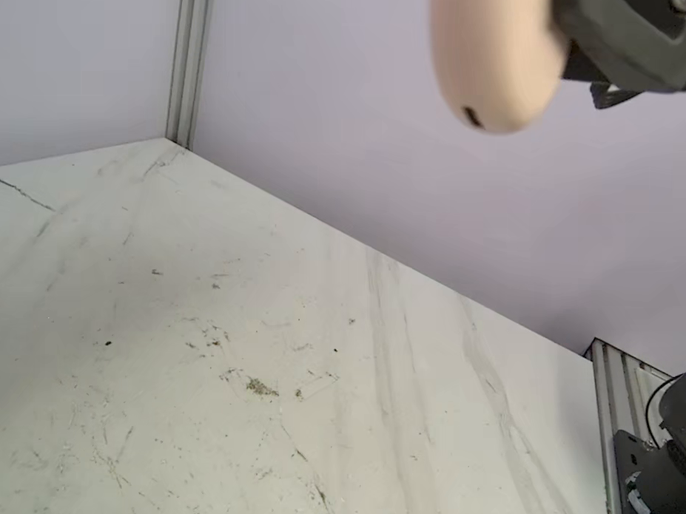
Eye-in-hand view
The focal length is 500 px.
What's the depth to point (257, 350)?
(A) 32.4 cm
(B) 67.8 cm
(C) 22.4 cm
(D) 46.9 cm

D

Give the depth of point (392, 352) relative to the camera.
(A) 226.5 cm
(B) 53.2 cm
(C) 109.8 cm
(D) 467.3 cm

B

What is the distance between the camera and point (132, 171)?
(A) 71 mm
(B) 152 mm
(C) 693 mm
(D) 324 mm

C

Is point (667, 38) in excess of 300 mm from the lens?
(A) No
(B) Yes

A

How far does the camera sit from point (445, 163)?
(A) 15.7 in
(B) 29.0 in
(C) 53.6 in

B

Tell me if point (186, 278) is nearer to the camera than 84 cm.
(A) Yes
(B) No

A

